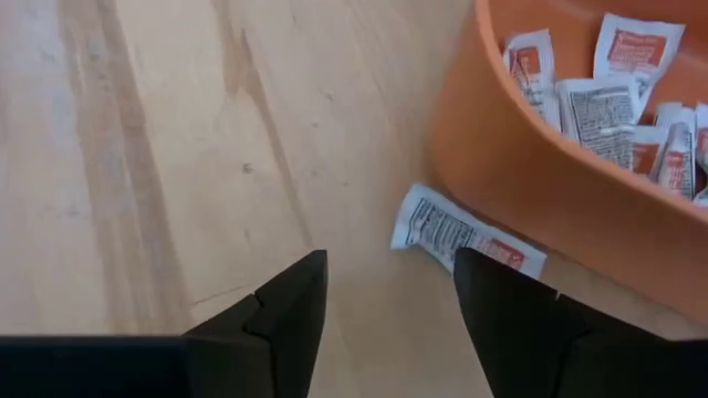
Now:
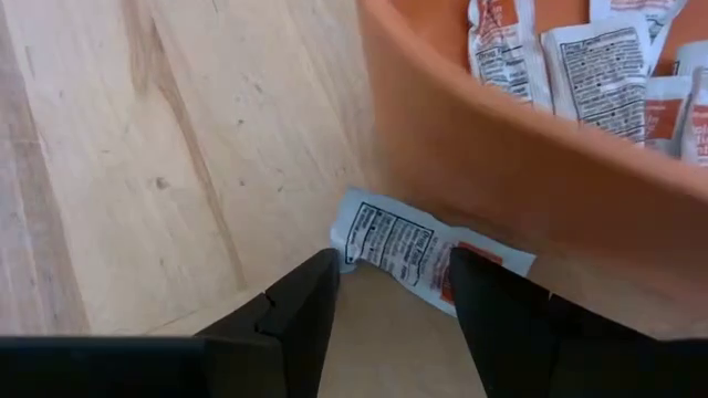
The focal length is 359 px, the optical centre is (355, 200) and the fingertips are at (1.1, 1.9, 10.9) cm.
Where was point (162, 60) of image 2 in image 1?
[250, 69]
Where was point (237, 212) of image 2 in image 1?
[309, 198]
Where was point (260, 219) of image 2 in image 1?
[328, 204]
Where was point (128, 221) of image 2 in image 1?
[219, 198]
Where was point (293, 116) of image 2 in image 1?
[358, 124]
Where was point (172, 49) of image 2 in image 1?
[259, 60]
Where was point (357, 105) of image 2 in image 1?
[409, 120]
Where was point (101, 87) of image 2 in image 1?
[198, 85]
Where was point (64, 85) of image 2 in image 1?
[167, 79]
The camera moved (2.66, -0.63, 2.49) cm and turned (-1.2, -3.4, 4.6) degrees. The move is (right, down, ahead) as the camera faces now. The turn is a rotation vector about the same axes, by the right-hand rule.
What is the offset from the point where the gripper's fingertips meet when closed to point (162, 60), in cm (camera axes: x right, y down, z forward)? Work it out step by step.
Same point in image 1: (250, 69)
Lens distortion: small
Without the rotation = (250, 69) rotated by (1.2, 3.4, -4.6) degrees = (262, 71)
Disparity in x = 262 - 162 = 100 px
Pixels from centre = 262 - 355 = -93 px
Depth = (focal length * move right - pixels from centre * move ahead) / disparity = (359 * 2.66 - (-93) * 2.49) / 100 = (954.94 - (-231.57)) / 100 = 1186.51 / 100 = 11.9 cm
Right of the camera = (x - centre x) * depth / focal length = (162 - 355) * 11.9 / 359 = -6.4 cm
Down from the camera = (y - centre y) * depth / focal length = (60 - 200) * 11.9 / 359 = -4.6 cm
From the fingertips = (right, down, depth) - fingertips = (-6.4, -4.6, 11.9) - (1.1, 1.9, 10.9) = (-7.5, -6.5, 1.0) cm
Between the fingers? no
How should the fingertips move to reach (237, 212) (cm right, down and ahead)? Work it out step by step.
Same point in image 1: (309, 198)
Lens distortion: small
Without the rotation = (309, 198) rotated by (1.2, 3.4, -4.6) degrees = (330, 193)
Disparity in x = 330 - 237 = 93 px
Pixels from centre = 330 - 355 = -25 px
Depth = (focal length * move right - pixels from centre * move ahead) / disparity = (359 * 2.66 - (-25) * 2.49) / 93 = (954.94 - (-62.25)) / 93 = 1017.19 / 93 = 10.9 cm
Right of the camera = (x - centre x) * depth / focal length = (237 - 355) * 10.9 / 359 = -3.6 cm
Down from the camera = (y - centre y) * depth / focal length = (212 - 200) * 10.9 / 359 = 0.4 cm
From the fingertips = (right, down, depth) - fingertips = (-3.6, 0.4, 10.9) - (1.1, 1.9, 10.9) = (-4.7, -1.5, 0.0) cm
Between the fingers? maybe
